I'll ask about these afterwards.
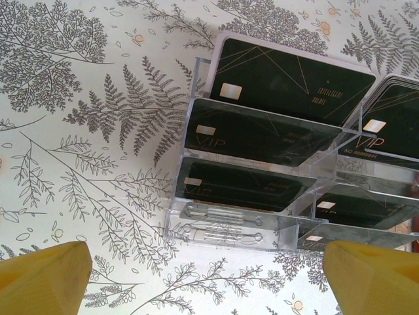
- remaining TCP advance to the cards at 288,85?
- approx. 73 mm
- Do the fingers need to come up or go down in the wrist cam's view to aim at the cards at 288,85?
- up
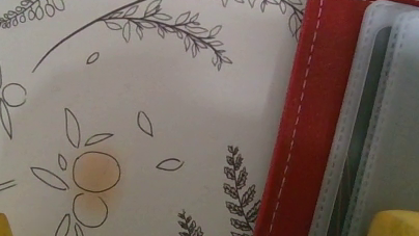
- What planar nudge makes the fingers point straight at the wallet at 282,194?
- right: 18 mm, up: 3 mm
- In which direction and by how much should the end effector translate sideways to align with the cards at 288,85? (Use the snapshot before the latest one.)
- right: 40 mm
